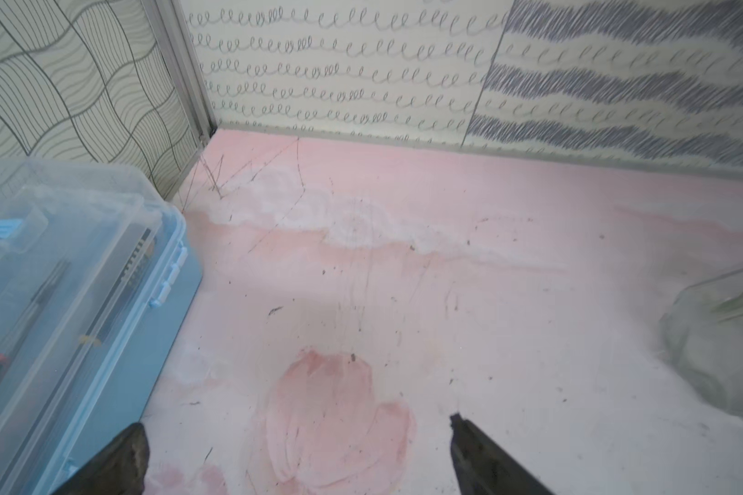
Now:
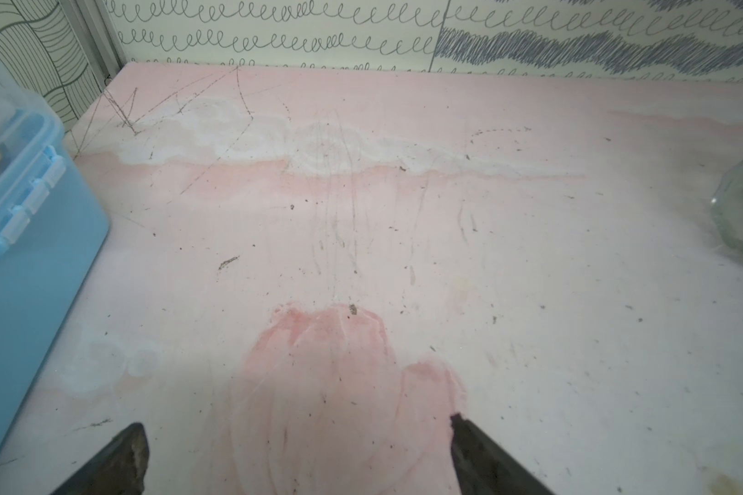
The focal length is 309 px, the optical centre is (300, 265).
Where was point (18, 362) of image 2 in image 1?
[155, 361]
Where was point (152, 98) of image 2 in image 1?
[234, 165]
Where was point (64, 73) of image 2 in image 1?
[173, 137]
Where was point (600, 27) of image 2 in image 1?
[626, 122]
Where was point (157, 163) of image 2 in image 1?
[234, 224]
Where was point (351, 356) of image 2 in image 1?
[346, 389]
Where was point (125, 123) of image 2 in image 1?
[214, 187]
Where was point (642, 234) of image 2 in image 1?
[596, 331]
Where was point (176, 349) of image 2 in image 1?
[238, 366]
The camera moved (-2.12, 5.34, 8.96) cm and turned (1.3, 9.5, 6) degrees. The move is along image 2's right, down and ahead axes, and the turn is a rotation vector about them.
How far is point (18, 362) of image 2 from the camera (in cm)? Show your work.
Same point in image 1: (155, 361)
Lens distortion: small
Corrected for the turn = (155, 361) rotated by (-1.3, -9.5, -6) degrees = (98, 398)
Shift in x = 98 - 18 = 80 px
Pixels from centre = 98 - 300 = -202 px
Depth = (focal length * move right - pixels from centre * move ahead) / shift = (309 * (-2.12) - (-202) * 8.96) / 80 = (-655.08 - (-1809.92)) / 80 = 1154.84 / 80 = 14.4 cm
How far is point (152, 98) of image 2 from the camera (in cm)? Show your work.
Same point in image 1: (234, 165)
Lens distortion: small, but non-square pixels can throw off triangulation
Estimated depth: about 31.0 cm
